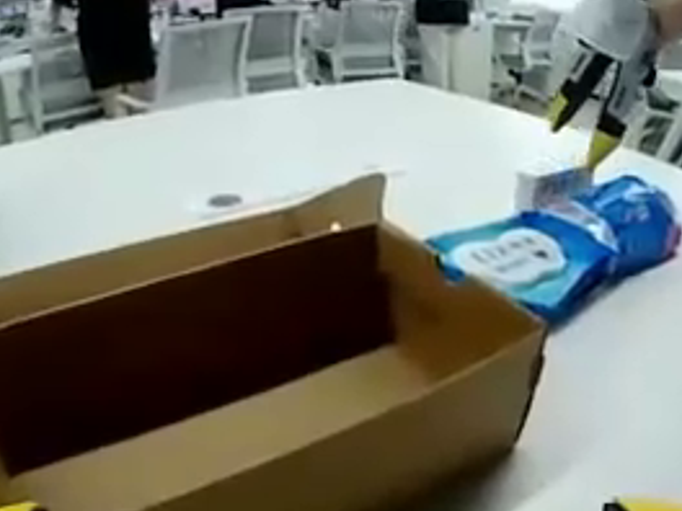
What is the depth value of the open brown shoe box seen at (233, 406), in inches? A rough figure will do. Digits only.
13

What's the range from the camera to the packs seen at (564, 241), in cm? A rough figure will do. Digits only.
47

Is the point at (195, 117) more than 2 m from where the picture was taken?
no

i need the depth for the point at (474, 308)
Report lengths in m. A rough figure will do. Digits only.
0.31

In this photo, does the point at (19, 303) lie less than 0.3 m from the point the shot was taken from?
no

